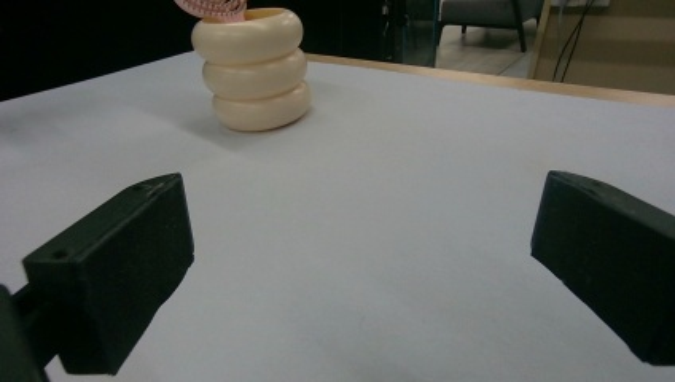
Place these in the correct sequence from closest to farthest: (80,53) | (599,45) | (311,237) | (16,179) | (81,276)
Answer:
(81,276) < (311,237) < (16,179) < (80,53) < (599,45)

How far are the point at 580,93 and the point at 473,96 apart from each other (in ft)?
0.43

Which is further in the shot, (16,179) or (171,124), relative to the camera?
(171,124)

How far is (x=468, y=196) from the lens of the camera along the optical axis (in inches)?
9.01

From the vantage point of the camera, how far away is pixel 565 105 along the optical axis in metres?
0.33

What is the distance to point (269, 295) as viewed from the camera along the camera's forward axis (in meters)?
0.18

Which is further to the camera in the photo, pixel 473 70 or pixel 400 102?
pixel 473 70

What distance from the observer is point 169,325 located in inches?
6.58

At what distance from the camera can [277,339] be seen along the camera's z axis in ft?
0.51

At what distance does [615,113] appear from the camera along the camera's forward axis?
308mm

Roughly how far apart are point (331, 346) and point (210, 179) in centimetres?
17.8

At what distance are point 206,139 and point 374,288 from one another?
24.4cm

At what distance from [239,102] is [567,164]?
0.28m

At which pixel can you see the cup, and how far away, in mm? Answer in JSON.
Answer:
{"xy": [250, 70], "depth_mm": 309}

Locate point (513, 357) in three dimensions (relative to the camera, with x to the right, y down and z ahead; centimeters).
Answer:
(7.1, 6.7, 13.9)

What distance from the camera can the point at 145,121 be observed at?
0.39 metres

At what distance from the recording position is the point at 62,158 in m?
0.33

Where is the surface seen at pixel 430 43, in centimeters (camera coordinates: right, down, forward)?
(54.6, -85.7, 200.8)
